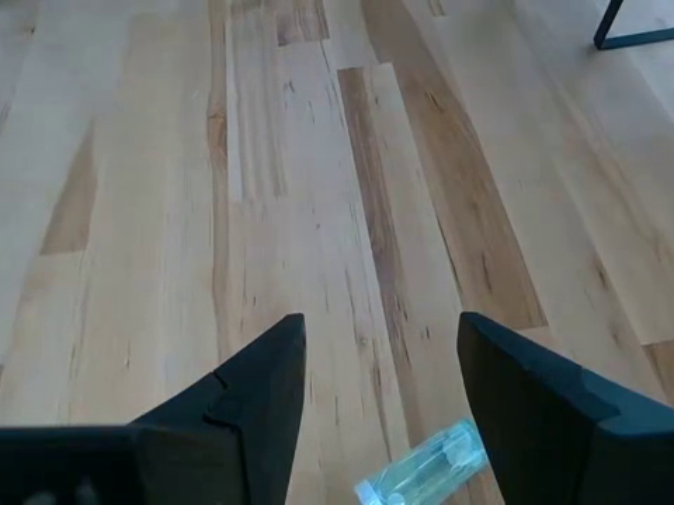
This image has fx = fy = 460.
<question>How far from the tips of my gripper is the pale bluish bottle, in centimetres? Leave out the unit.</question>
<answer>13.0</answer>
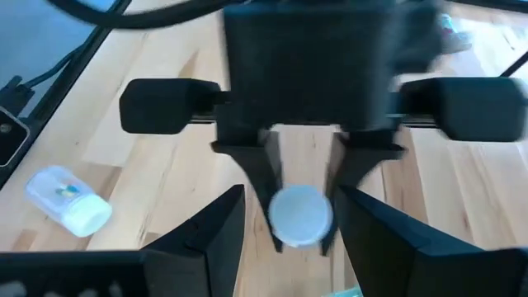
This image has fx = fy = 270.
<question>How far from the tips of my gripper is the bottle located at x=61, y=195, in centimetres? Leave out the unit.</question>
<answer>20.9</answer>
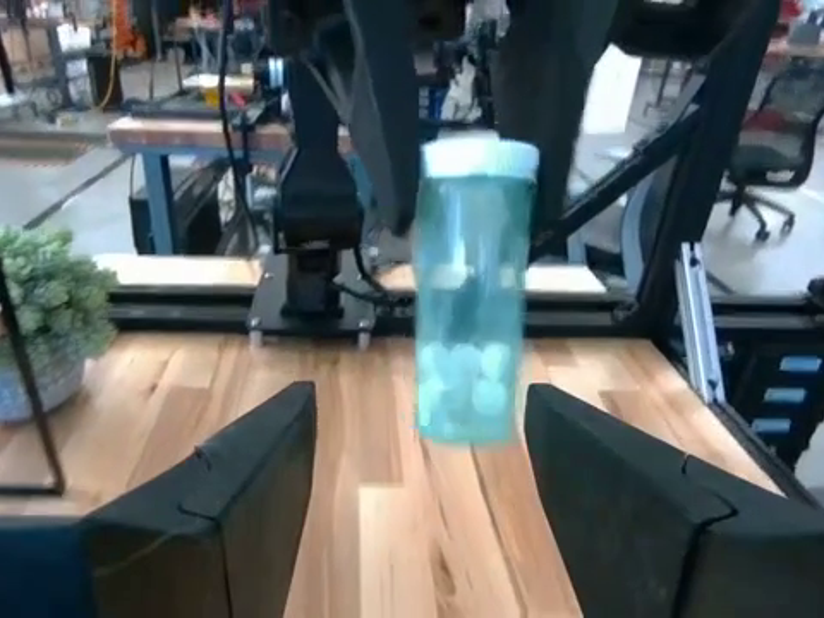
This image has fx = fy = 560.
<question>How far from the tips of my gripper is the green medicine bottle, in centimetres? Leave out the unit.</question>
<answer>4.5</answer>
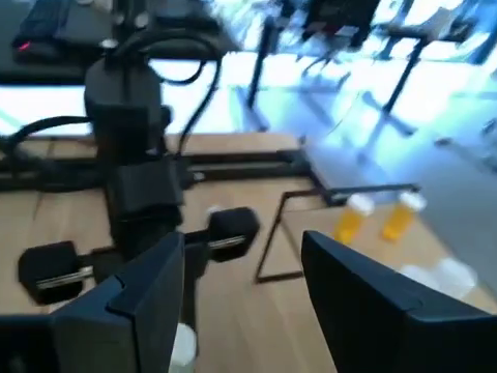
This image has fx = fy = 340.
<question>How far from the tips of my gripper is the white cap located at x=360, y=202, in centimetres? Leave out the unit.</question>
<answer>29.5</answer>
